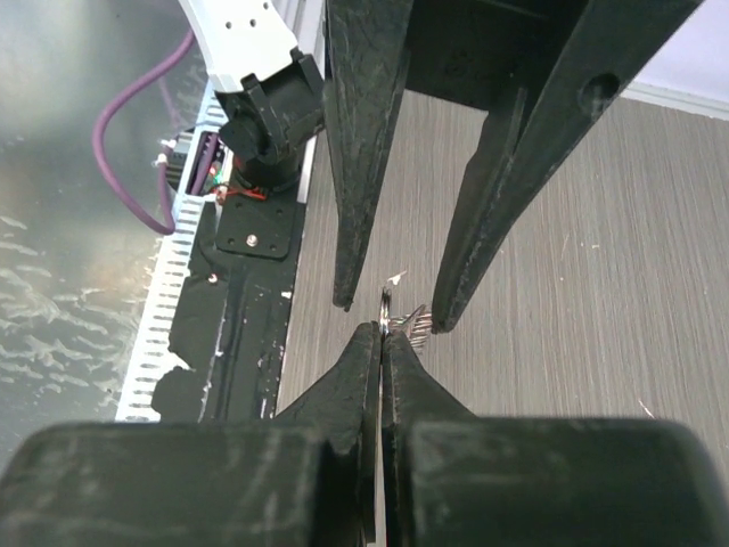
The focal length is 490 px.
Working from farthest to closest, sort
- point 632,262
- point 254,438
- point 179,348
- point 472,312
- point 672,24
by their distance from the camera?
point 632,262 > point 472,312 > point 179,348 > point 672,24 > point 254,438

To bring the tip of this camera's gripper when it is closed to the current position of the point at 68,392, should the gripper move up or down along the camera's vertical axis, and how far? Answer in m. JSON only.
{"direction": "down", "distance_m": 0.079}

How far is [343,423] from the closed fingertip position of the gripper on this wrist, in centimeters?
7.1

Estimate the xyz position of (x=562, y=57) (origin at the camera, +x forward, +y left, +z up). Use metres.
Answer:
(0.105, -0.043, 0.047)

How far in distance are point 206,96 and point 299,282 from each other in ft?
0.784

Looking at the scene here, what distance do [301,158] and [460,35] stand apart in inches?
16.19

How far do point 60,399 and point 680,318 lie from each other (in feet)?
2.047

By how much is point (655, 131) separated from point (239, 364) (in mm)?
609

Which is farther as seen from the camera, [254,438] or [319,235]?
[319,235]

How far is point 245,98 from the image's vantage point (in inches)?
15.11

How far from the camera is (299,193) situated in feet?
1.719

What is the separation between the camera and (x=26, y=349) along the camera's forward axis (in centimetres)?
42.4

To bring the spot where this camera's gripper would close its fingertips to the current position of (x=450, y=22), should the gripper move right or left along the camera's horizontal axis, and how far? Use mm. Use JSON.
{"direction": "right", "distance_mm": 18}

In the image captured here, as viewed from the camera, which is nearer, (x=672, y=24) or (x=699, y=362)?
(x=672, y=24)

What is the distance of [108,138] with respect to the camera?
1.683ft

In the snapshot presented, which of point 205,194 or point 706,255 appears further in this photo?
point 706,255

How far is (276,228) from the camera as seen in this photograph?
0.495 m

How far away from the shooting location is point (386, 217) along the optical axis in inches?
20.87

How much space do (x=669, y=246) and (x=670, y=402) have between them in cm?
19.2

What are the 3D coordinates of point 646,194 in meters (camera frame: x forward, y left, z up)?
(0.601, -0.356, 0.100)

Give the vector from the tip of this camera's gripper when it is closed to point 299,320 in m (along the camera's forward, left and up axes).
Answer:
(0.323, 0.067, -0.025)

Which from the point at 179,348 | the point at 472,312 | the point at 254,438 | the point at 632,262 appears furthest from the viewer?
the point at 632,262

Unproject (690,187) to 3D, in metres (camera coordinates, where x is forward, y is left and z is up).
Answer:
(0.618, -0.427, 0.113)

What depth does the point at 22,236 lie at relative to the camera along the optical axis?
0.460 metres

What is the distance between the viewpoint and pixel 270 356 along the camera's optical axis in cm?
45.5

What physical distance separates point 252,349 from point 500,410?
242 millimetres

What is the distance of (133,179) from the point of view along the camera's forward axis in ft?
1.641
